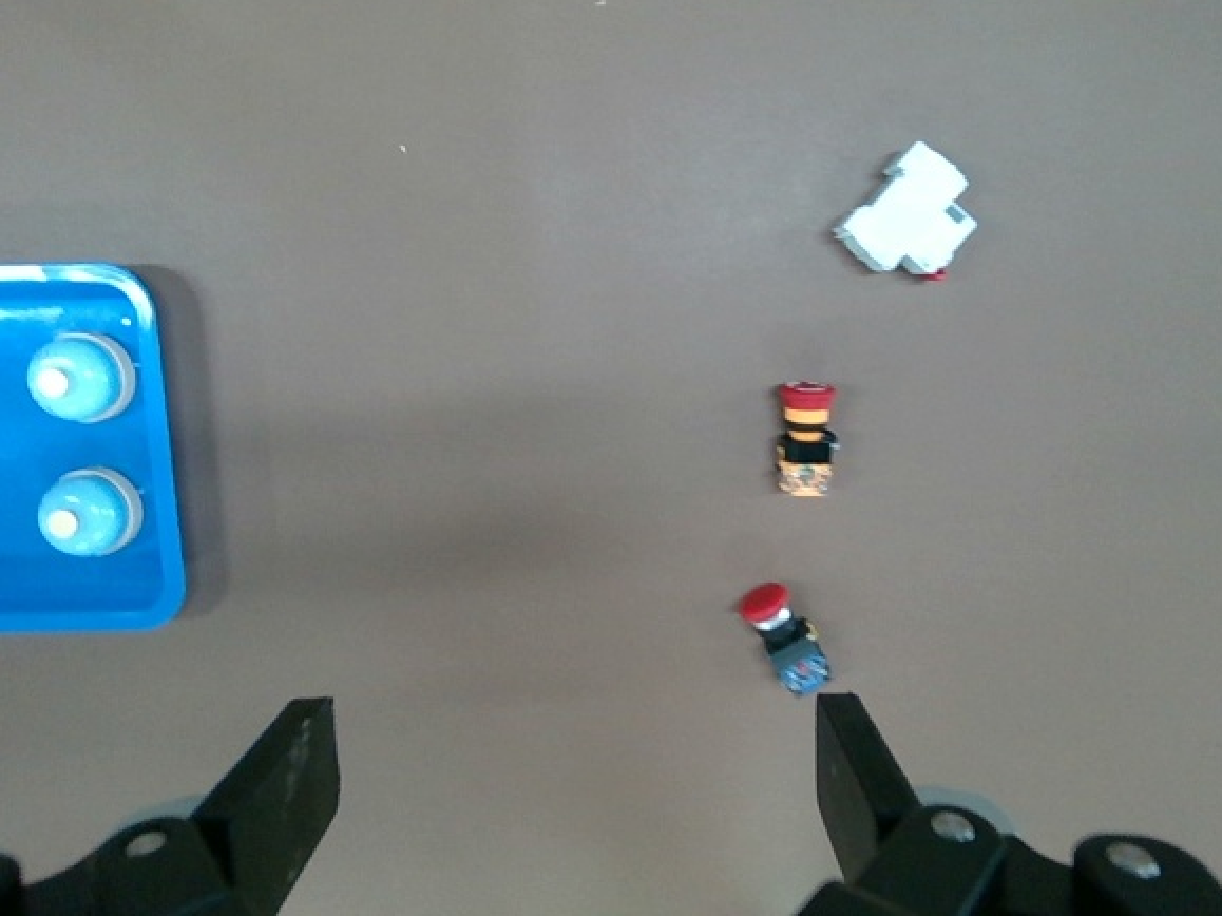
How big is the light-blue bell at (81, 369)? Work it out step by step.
Real span ~ 6.0 cm
Opposite edges: (81, 334), (81, 421)
Apparent span = 421 - 334 = 87 px
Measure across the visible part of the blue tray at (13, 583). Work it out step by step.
Real span ~ 26.5 cm
Opposite edges: (67, 264), (67, 630)
Apparent span = 630 - 264 = 366 px
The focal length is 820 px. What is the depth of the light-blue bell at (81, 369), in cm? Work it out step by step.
Distance = focal length * real span / apparent span = 820 * 6.0 / 87 = 56.6 cm
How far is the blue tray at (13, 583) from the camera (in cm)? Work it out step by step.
Distance = focal length * real span / apparent span = 820 * 26.5 / 366 = 59.4 cm
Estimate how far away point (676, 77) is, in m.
0.551
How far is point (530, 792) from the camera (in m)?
0.636
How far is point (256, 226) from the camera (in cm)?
57.2
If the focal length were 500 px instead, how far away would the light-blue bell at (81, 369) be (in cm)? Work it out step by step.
Distance = focal length * real span / apparent span = 500 * 6.0 / 87 = 34.5 cm
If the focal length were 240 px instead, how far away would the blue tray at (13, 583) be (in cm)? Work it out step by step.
Distance = focal length * real span / apparent span = 240 * 26.5 / 366 = 17.4 cm
